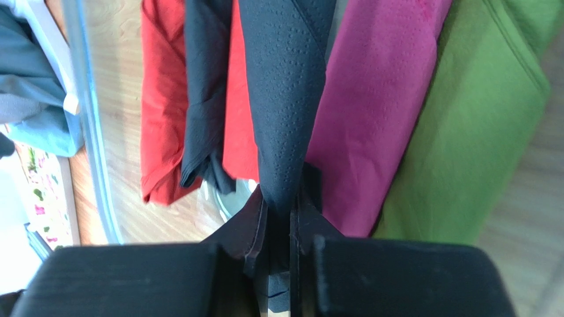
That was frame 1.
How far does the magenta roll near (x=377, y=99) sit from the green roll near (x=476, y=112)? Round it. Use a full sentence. The estimated distance from the magenta roll near (x=377, y=99) to the green roll near (x=476, y=112) is 4 cm.
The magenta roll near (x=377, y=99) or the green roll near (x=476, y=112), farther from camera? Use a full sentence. Of the magenta roll near (x=377, y=99) and the green roll near (x=476, y=112), the camera is farther from the magenta roll.
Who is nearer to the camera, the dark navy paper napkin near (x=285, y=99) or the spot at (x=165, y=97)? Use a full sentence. Between the dark navy paper napkin near (x=285, y=99) and the spot at (x=165, y=97), the one more in the foreground is the dark navy paper napkin near (x=285, y=99).
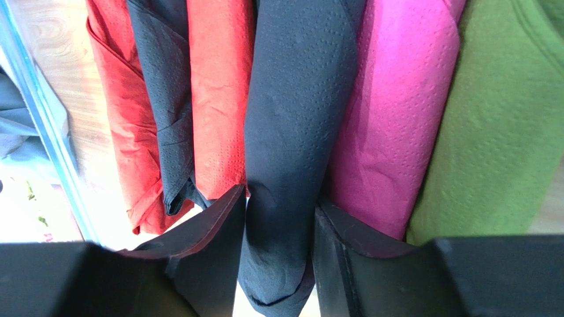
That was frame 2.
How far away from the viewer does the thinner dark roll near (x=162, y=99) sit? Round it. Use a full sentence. The distance from the camera to the thinner dark roll near (x=162, y=99) comes out to 15 cm.
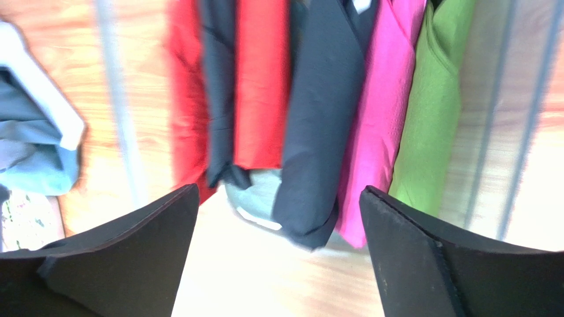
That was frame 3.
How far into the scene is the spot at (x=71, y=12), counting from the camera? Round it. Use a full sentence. From the lens, the spot at (x=71, y=12) is about 33 cm away.
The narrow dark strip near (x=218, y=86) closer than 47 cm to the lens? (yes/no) Yes
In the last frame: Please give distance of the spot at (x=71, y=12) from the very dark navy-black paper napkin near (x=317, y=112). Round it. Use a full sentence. The estimated distance from the very dark navy-black paper napkin near (x=317, y=112) to the spot at (x=71, y=12) is 34 cm.
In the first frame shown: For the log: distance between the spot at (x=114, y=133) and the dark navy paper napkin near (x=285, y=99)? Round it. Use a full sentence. The distance separating the spot at (x=114, y=133) and the dark navy paper napkin near (x=285, y=99) is roughly 33 cm.
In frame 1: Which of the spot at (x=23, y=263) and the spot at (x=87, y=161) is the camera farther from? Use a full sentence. Comparing the spot at (x=87, y=161) and the spot at (x=23, y=263), the more distant object is the spot at (x=23, y=263).
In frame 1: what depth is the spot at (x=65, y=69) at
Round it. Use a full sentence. The spot at (x=65, y=69) lies at roughly 35 cm from the camera.
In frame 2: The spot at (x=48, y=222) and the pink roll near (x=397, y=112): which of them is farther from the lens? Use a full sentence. Of the pair the spot at (x=48, y=222) and the pink roll near (x=397, y=112), the one farther out is the spot at (x=48, y=222).
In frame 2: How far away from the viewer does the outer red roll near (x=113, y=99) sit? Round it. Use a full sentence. The z-distance from the camera to the outer red roll near (x=113, y=99) is 16 cm.
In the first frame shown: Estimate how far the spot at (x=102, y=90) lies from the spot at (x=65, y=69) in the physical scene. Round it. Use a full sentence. The distance of the spot at (x=65, y=69) from the spot at (x=102, y=90) is about 6 cm.
